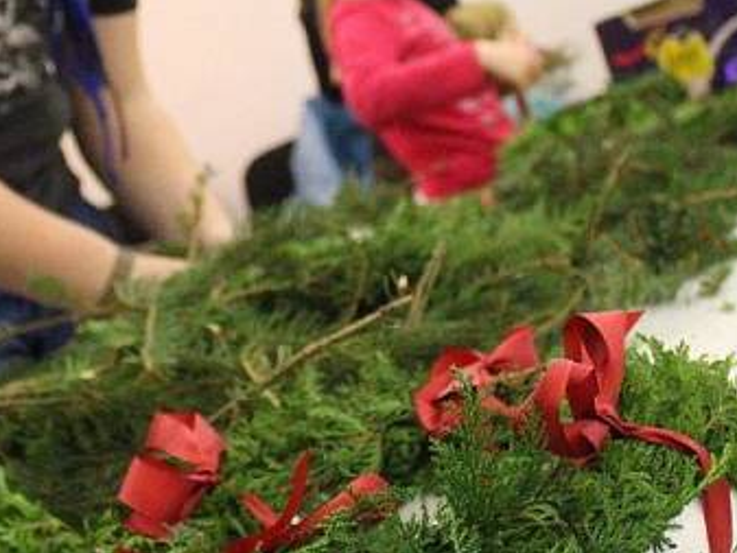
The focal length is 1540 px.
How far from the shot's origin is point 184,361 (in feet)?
3.48

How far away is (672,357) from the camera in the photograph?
79 cm

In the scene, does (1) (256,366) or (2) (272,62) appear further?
(2) (272,62)

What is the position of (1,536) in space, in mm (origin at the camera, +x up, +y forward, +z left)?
(-153, 903, 215)

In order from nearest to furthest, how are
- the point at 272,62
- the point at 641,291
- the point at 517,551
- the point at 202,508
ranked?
the point at 517,551 < the point at 202,508 < the point at 641,291 < the point at 272,62

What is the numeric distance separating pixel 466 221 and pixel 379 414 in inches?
24.5

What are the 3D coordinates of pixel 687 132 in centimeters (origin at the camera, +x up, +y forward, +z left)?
(17, 187, -37)

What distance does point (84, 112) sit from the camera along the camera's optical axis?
1.97 m

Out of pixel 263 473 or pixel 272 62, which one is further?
pixel 272 62

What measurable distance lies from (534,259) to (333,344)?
29 cm

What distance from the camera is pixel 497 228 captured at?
1.39 m

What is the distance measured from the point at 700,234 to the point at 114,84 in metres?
0.92

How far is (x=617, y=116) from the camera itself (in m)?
2.13

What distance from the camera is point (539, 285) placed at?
122 cm

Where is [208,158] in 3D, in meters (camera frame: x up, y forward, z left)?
(0.45, 5.87, 0.61)

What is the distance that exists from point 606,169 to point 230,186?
4.22m

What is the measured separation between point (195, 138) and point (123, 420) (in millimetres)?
4968

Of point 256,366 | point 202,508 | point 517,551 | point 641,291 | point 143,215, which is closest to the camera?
point 517,551

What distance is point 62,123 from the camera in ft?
5.74

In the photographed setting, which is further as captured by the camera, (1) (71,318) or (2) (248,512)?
(1) (71,318)

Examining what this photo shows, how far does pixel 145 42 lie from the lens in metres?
5.85

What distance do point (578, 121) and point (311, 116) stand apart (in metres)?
2.23

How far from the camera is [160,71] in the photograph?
235 inches
